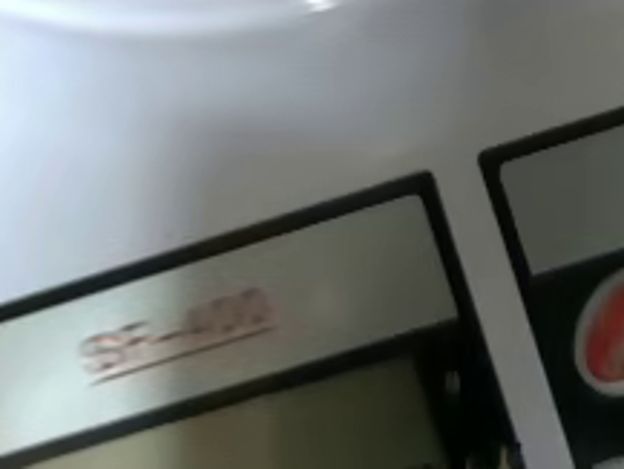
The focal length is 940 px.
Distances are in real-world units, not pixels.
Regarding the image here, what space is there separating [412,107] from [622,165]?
24 mm

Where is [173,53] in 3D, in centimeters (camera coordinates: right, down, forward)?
(-1.5, -2.1, 11.1)

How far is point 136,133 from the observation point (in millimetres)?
113

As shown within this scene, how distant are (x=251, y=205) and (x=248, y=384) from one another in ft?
0.068

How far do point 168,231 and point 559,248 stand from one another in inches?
1.77

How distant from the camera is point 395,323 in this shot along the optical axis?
4.21 inches

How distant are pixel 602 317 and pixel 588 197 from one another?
14 mm

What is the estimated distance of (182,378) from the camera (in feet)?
0.370

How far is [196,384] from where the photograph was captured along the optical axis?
4.43 inches

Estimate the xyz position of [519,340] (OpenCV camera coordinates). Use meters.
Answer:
(0.023, 0.012, 0.104)

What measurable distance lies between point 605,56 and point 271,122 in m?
0.038

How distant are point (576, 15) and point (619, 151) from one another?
16 millimetres

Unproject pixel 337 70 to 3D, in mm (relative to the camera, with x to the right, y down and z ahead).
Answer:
(3, -19, 107)

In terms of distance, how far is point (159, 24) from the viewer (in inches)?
4.39

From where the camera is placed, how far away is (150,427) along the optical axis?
0.375ft

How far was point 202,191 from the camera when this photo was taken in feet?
0.364

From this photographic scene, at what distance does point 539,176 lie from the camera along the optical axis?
102 mm

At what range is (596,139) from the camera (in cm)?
10.0
